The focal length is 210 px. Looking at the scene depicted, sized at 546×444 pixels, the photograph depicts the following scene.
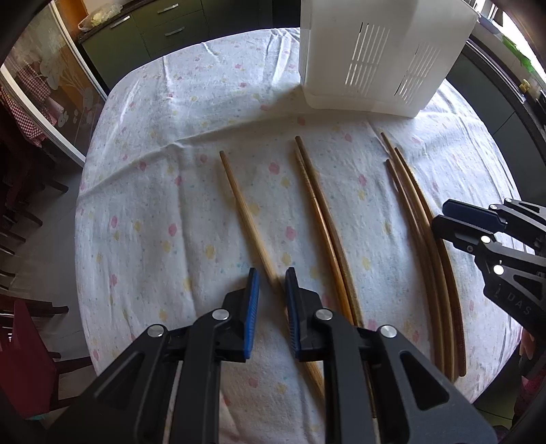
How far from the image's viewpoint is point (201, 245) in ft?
0.448

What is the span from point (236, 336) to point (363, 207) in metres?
0.120

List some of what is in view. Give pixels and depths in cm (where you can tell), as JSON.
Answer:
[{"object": "round table", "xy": [143, 204], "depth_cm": 14.8}, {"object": "single pale chopstick", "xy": [242, 208], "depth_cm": 14.3}, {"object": "glass door", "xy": [44, 89]}, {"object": "white slotted utensil holder", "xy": [379, 65], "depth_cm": 11.5}]

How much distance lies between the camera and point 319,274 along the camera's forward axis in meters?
0.130

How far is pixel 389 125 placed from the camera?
167 mm

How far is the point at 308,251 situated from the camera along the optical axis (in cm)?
13.4

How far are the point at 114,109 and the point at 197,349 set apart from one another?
0.303m

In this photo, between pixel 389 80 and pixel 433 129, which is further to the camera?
pixel 433 129

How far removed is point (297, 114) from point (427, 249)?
158mm

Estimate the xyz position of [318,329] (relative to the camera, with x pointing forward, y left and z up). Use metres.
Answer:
(0.074, -0.018, -0.041)

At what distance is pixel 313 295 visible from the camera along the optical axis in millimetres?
94

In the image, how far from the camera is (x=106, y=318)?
4.70 inches

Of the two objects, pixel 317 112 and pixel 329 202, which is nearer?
pixel 329 202

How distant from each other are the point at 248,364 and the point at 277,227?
94 mm

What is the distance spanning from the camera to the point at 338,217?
0.140 meters

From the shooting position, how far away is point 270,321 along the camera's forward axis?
0.398ft

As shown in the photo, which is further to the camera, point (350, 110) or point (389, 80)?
point (350, 110)

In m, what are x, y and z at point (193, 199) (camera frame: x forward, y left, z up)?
(0.147, 0.057, 0.018)
